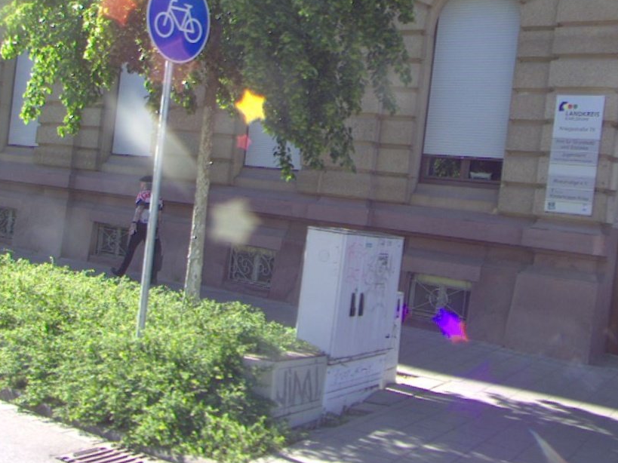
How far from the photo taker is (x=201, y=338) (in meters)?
6.15

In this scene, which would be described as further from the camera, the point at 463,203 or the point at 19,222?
the point at 19,222

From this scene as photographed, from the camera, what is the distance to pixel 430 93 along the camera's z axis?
438 inches

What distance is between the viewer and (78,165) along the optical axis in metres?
14.9

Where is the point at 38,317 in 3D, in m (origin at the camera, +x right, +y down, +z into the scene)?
(-2.32, 0.71, 6.41)

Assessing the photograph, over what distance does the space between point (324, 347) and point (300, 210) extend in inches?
230

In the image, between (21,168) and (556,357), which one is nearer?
(556,357)

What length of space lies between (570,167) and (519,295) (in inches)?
68.7

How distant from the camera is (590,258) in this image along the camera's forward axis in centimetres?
943

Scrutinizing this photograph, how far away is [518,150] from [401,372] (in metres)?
3.85

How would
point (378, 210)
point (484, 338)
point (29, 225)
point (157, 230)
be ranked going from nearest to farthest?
1. point (484, 338)
2. point (378, 210)
3. point (157, 230)
4. point (29, 225)

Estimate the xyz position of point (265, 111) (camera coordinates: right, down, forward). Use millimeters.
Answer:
(-343, -928, 5982)

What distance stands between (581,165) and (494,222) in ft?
4.57

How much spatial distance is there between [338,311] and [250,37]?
2.22 meters

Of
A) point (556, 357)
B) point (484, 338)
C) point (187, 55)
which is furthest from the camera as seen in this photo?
point (484, 338)

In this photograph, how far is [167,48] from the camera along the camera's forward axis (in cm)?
546

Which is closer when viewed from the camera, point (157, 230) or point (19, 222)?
point (157, 230)

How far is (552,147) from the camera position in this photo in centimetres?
967

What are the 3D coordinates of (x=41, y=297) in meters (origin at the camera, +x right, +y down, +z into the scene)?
(-2.39, 0.56, 6.69)

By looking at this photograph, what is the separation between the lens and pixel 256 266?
12547 mm

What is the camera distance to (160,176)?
13630mm

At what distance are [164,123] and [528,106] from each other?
17.6 ft

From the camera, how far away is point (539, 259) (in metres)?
9.81
